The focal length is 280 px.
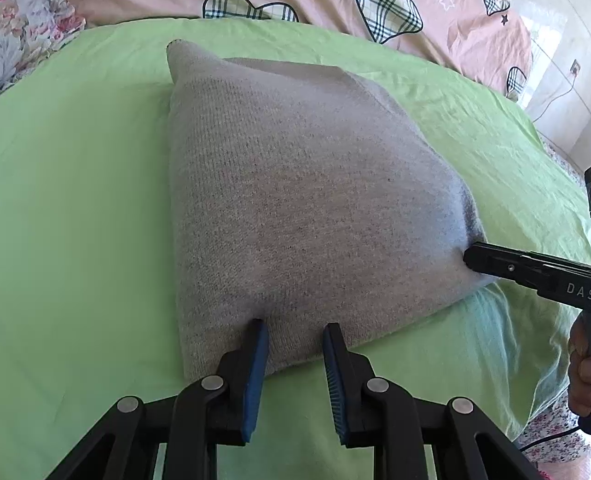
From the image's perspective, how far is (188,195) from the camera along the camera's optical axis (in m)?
0.124

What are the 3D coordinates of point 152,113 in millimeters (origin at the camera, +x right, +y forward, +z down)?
(-130, 216, -117)

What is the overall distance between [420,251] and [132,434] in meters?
0.161

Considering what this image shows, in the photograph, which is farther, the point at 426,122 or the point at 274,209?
the point at 426,122

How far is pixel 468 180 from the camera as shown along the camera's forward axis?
299 millimetres

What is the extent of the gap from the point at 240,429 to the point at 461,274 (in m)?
0.169

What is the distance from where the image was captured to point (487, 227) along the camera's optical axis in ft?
0.817

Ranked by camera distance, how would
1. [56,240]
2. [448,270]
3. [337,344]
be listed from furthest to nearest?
[448,270], [56,240], [337,344]

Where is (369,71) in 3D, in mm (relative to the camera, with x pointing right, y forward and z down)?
(137, 451, -318)

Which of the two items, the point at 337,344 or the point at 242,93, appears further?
the point at 242,93

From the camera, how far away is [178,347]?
0.369ft

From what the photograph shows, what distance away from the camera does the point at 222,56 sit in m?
0.334

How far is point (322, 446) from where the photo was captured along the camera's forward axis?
0.327 ft

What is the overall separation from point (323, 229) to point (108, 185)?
0.140m

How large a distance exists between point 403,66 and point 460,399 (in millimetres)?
655

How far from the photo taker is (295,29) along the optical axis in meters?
0.451

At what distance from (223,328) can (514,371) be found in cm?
21.2

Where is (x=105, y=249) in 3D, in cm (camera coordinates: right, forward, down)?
(-10.3, 12.9, 0.4)

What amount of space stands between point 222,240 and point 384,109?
19.4 cm

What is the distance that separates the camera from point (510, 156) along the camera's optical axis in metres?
0.399

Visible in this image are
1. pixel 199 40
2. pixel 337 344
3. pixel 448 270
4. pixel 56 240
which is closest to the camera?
pixel 337 344

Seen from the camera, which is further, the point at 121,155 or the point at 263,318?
the point at 121,155

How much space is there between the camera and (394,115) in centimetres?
22.9
